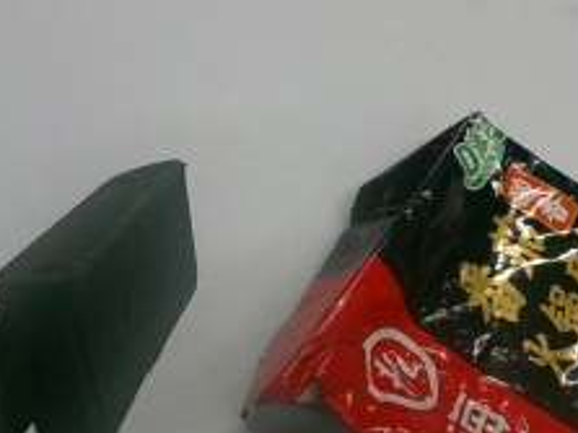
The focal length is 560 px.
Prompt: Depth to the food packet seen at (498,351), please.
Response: approx. 16.3 cm

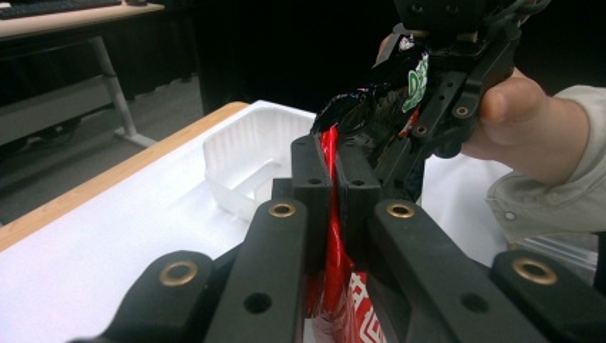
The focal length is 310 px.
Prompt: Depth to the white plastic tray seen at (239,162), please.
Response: approx. 45.2 cm

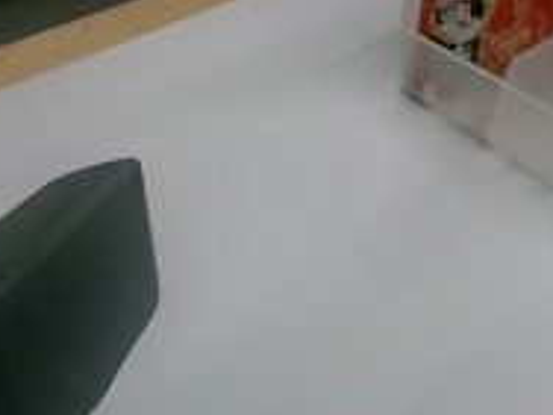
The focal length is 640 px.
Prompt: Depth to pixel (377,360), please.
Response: approx. 27.9 cm

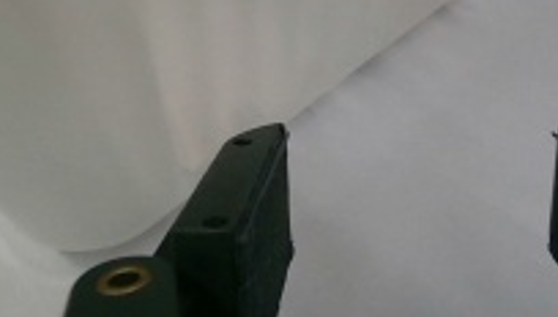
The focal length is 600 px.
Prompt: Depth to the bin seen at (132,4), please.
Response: approx. 10.4 cm

